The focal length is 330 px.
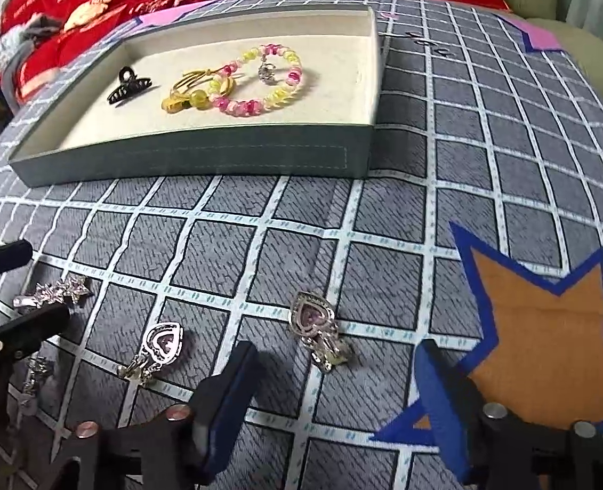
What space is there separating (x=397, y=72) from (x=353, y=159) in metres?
0.130

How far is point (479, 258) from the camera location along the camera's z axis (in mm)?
138

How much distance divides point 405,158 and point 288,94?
92 millimetres

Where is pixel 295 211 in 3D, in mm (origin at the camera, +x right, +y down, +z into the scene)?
(-3, -16, 160)

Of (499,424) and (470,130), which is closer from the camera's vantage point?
(499,424)

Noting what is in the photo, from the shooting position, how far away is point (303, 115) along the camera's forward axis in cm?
20.1

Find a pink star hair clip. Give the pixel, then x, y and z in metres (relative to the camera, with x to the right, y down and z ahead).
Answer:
(53,293), at (-0.148, 0.025, 0.151)

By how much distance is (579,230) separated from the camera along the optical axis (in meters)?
0.140

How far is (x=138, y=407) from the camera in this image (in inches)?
4.62

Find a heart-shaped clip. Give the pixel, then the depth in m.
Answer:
(317, 328), 0.127 m

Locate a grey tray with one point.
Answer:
(194,151)

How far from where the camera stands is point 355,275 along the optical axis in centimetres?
13.8

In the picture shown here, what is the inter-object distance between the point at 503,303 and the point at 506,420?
7.4 cm

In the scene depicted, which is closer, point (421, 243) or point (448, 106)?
point (421, 243)

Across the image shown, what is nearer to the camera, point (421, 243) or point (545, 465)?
point (545, 465)

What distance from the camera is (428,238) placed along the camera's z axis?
0.147 meters

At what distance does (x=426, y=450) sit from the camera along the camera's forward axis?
0.098 metres

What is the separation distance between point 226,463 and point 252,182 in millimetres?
140

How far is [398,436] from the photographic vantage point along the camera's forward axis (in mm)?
102

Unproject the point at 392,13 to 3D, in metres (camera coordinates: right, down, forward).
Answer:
(0.103, -0.289, 0.319)
